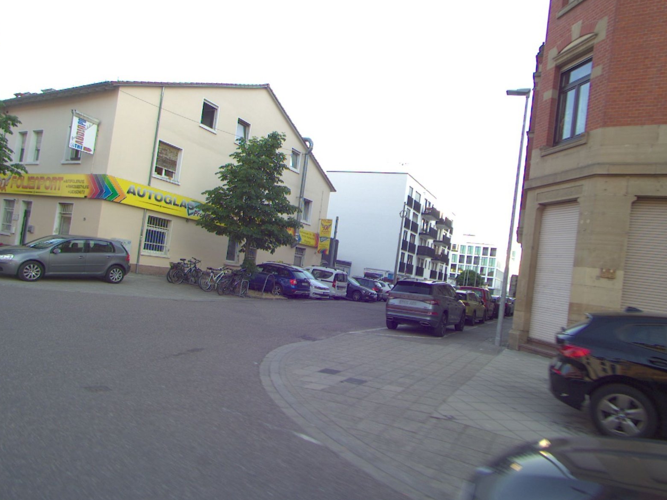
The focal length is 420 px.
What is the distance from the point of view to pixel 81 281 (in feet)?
49.1

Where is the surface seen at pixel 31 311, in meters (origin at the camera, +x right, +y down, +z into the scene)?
(-5.93, 1.17, 8.36)

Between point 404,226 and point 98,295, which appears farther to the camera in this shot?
point 404,226

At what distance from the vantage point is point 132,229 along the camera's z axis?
19.5m

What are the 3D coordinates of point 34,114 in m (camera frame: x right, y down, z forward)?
(-15.30, -6.68, 22.08)

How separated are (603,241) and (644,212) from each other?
101 centimetres

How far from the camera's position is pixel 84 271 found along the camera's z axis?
14.2 m

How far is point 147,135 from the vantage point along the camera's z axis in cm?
1973

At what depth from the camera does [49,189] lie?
20240mm

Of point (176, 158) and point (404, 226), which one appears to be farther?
point (404, 226)

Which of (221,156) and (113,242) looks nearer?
(113,242)

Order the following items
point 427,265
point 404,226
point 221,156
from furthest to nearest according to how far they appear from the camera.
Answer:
point 427,265
point 404,226
point 221,156

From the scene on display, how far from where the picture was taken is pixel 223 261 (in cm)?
2438

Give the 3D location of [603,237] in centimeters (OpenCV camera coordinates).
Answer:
(604, -26, 926)

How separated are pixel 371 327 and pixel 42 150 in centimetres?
1869

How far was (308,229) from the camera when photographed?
31.6 m

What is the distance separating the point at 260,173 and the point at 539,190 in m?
11.9

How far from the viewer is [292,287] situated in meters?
20.2

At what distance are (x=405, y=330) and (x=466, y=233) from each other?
109 ft

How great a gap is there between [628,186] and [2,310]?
1306 centimetres

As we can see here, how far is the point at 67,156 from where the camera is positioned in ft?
66.7

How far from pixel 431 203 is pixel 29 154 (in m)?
54.0

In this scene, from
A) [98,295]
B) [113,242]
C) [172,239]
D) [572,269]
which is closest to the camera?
[572,269]
